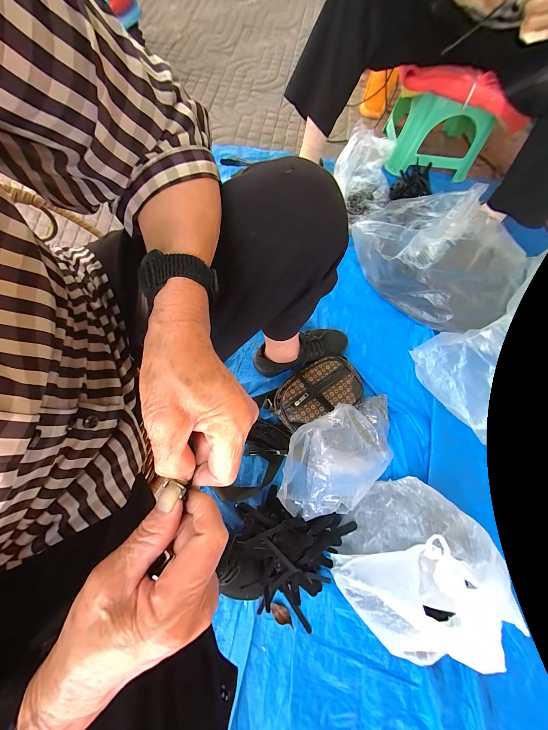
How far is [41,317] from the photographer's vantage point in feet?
0.523

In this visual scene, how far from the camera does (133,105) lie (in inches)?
6.74

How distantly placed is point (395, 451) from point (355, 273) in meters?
0.495

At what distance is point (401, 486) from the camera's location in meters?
0.568

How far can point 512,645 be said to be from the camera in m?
0.502

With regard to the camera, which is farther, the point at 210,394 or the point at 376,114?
the point at 376,114

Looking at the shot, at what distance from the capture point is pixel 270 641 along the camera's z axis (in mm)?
522

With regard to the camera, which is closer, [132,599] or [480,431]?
[132,599]

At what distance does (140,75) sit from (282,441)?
1.933 feet

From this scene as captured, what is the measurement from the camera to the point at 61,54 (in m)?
0.133

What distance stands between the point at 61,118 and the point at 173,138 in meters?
0.072

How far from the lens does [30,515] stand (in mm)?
200

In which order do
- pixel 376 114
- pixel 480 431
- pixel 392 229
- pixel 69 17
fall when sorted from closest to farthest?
pixel 69 17
pixel 480 431
pixel 392 229
pixel 376 114

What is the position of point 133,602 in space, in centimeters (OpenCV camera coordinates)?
(-7.5, 12.7, 13.5)

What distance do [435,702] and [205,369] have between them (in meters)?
0.780

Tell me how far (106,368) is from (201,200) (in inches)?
6.99

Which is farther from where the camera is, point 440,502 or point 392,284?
point 392,284

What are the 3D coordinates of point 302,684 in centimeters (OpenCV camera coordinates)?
(5.6, 63.4, 49.7)

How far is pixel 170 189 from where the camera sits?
196mm

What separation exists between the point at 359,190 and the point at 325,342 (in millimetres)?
487

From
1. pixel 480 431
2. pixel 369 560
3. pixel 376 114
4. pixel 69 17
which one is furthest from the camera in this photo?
pixel 376 114

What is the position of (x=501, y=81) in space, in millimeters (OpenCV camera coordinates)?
(490, -612, 541)

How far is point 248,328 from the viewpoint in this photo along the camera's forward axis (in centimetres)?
33.3
